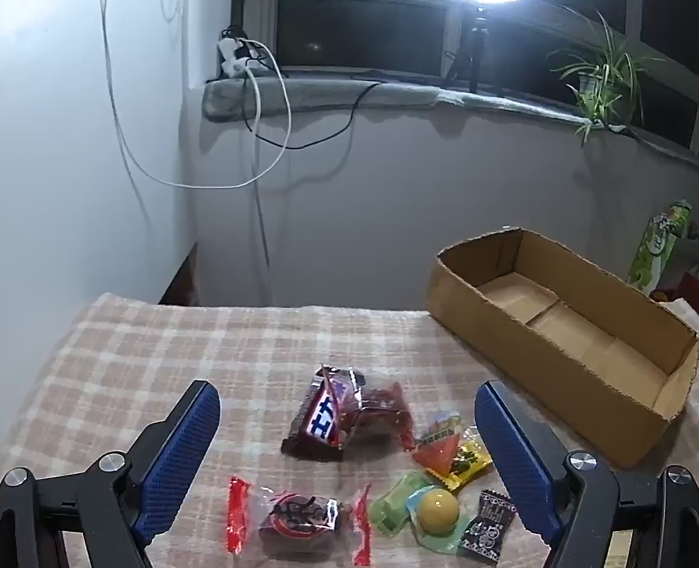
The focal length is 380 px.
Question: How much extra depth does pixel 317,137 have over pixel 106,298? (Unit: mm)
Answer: 292

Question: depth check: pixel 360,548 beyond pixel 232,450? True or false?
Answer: False

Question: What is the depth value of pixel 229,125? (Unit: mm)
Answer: 610

